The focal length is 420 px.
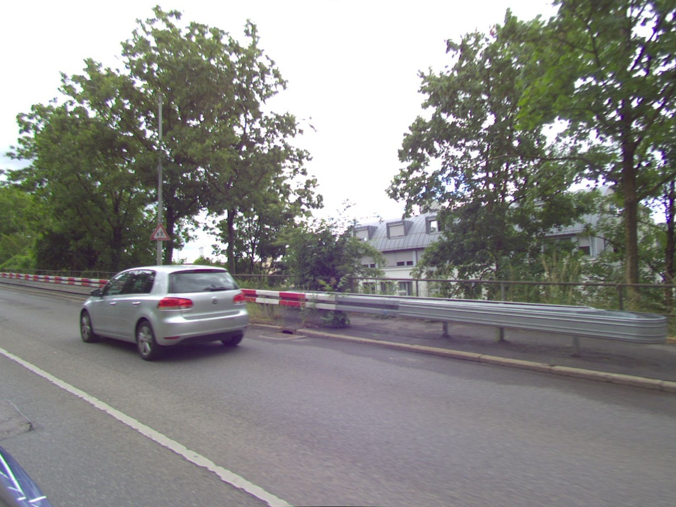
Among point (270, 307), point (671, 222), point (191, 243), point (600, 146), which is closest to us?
point (270, 307)

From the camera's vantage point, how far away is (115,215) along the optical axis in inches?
1071

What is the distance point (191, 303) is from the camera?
5.84 metres

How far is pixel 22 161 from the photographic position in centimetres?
3007

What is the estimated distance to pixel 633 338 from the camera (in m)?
5.39

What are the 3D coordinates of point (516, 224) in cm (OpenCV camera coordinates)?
(889, -142, 2104)

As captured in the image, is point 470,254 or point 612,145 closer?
point 612,145

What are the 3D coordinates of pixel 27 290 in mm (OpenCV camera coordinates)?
(-18666, 2148, 25344)

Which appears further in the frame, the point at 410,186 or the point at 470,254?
the point at 410,186

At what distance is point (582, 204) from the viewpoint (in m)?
17.5

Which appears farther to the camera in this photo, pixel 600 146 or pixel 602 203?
pixel 602 203

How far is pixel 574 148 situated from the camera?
10966mm

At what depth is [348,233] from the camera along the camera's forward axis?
1163 centimetres

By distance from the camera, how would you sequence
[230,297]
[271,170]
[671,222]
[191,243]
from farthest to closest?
[191,243] → [671,222] → [271,170] → [230,297]

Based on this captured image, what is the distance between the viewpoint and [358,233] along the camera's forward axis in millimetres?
11837

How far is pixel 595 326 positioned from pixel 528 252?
15.9 metres

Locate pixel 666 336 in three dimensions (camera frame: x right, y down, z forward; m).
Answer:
(4.09, 1.00, 5.26)

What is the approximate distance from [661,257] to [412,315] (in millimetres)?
13140

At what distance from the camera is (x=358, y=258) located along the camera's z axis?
12.6 m

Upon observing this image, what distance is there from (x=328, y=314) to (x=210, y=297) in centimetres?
394

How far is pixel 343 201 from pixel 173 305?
652 centimetres

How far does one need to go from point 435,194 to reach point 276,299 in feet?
51.6

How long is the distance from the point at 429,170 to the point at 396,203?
7.07ft
